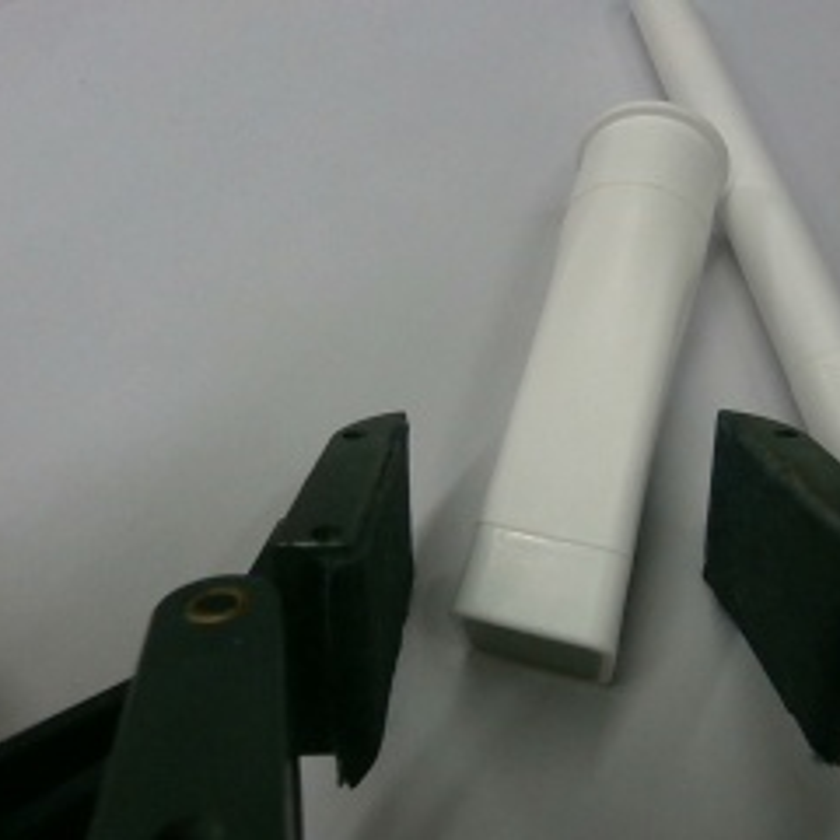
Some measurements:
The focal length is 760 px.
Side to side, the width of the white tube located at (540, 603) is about 2.1 cm.
